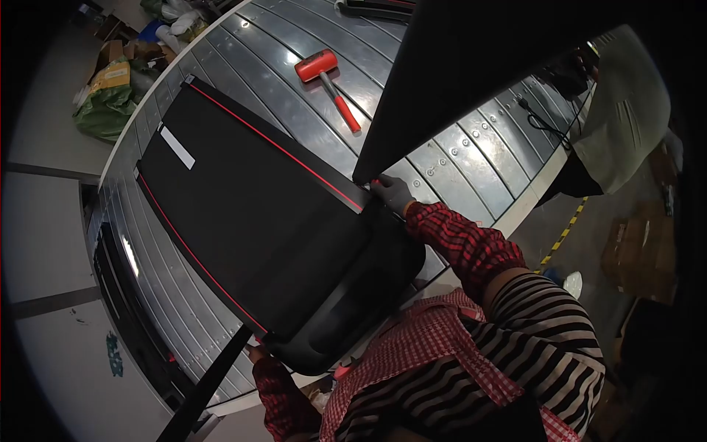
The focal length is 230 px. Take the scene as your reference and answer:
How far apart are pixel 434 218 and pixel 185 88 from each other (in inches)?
38.04

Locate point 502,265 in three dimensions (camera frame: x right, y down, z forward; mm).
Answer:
(225, 58, 271)

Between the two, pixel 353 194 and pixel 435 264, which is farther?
pixel 435 264

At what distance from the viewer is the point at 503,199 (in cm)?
54.0

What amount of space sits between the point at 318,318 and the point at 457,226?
0.365m

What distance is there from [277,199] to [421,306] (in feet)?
1.390

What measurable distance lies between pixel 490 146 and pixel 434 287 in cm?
44.0

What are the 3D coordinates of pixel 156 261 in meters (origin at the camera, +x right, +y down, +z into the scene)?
(-0.796, 0.151, 0.681)

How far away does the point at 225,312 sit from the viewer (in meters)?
0.647

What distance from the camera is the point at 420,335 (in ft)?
0.809

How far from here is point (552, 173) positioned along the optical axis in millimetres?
507

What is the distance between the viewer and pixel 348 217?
510mm

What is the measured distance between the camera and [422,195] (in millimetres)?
574

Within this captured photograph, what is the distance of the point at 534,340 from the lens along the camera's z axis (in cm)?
12.1

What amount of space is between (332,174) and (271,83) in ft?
1.486

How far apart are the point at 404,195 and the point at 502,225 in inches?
13.09

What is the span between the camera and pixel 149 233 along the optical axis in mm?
674

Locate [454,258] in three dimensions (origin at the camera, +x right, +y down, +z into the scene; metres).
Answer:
(0.191, 0.058, 0.370)

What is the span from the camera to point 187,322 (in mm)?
664
